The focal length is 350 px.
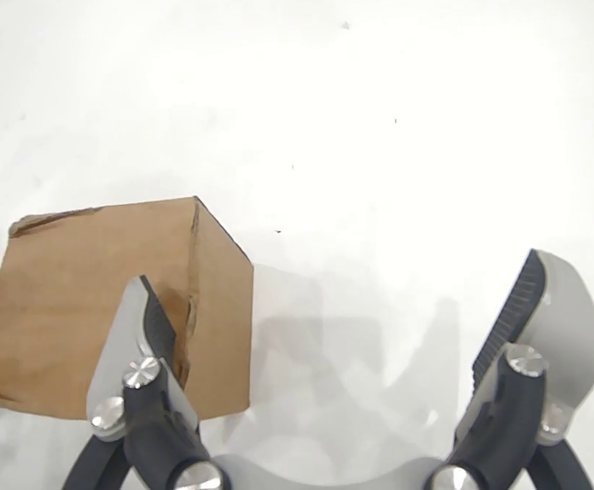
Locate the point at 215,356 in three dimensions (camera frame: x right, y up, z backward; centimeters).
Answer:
(-3.3, -4.7, -14.7)

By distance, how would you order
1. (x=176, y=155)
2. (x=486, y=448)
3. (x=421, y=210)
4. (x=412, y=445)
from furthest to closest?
(x=176, y=155)
(x=421, y=210)
(x=412, y=445)
(x=486, y=448)

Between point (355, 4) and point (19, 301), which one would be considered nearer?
point (19, 301)

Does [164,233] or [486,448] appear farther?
[164,233]

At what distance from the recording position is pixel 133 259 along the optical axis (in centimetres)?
13.2

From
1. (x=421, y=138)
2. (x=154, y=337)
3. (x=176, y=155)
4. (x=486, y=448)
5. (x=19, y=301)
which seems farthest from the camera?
(x=176, y=155)

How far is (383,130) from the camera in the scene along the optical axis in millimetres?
238

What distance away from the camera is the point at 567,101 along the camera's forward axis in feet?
0.737

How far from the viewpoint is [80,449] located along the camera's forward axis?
0.188 meters

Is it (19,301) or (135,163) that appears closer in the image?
(19,301)

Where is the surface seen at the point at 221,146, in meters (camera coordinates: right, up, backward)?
(-0.051, 0.070, -0.254)

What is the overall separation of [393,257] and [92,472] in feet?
0.555

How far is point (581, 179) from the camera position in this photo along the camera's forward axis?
201 mm

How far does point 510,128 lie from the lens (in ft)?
0.732

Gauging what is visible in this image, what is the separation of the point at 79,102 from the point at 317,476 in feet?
1.076

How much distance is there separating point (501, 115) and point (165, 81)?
25.7cm

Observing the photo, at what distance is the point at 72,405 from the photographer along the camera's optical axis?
11.8 centimetres

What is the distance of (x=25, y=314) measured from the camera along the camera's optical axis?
12.9 cm

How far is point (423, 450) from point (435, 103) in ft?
0.713

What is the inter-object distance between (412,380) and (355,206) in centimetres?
10.6

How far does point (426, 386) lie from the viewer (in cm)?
17.2

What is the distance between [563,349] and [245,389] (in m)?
0.147

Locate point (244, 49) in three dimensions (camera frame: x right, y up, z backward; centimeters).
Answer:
(-4.0, 16.0, -29.1)
